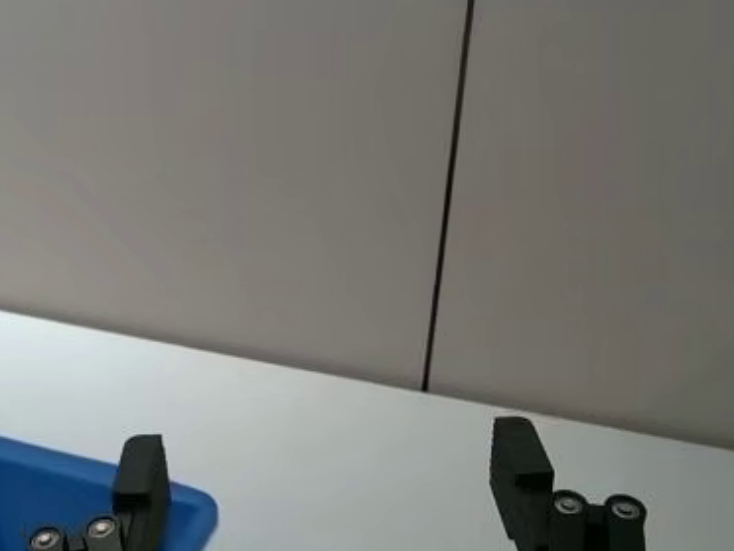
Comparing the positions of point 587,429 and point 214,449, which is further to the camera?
point 587,429

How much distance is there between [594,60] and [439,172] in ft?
0.382

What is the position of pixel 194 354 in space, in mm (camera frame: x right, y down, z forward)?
(-133, 60, 589)

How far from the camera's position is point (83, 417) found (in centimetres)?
51.4

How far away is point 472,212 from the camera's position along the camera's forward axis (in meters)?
0.522

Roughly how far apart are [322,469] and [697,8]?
347 mm

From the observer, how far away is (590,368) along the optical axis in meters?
0.550

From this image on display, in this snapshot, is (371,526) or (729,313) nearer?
(371,526)

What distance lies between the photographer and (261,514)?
1.474ft

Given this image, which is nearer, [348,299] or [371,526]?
[371,526]

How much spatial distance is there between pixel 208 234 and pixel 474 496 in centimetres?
26.1

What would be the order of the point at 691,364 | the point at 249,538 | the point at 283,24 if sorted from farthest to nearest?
the point at 691,364 → the point at 283,24 → the point at 249,538

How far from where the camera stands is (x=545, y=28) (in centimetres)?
46.6

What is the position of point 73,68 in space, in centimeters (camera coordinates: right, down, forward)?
(-21.0, -14.8, 53.7)

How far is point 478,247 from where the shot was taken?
531mm

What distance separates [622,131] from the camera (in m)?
0.481

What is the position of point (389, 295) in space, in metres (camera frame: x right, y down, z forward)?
(0.015, 0.014, 0.559)

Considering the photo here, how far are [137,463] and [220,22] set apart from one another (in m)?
0.404

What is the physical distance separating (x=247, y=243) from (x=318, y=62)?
143mm

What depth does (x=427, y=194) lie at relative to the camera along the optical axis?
52.3cm

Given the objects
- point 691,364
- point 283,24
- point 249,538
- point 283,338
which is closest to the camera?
point 249,538

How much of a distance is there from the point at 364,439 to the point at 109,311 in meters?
0.239

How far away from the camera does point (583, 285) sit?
52.6cm
